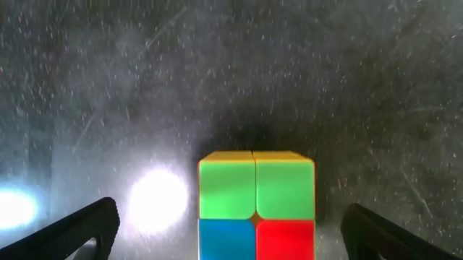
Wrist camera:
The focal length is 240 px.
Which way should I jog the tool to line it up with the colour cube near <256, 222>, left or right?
right
